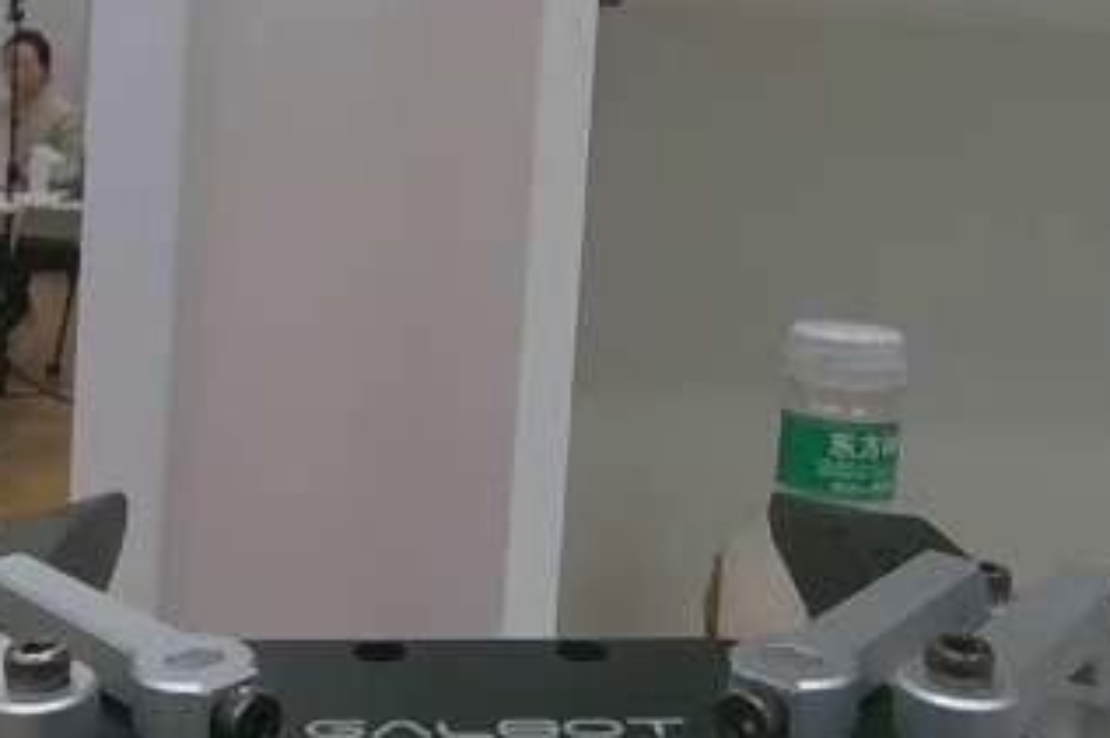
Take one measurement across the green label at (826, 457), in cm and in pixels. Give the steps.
Real size ≈ 3.8 cm
Opposite edges: (778, 453), (893, 464)
Size in the image = √((893 − 778)² + (464 − 453)²) = 116 px
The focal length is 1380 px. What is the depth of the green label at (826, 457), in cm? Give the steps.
Depth = focal length × real size / size in the image = 1380 × 3.8 / 116 = 45.2 cm
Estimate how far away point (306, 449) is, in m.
0.738
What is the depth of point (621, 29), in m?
0.686
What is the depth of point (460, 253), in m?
0.719
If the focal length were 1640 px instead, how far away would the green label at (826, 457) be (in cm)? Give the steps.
Depth = focal length × real size / size in the image = 1640 × 3.8 / 116 = 53.7 cm
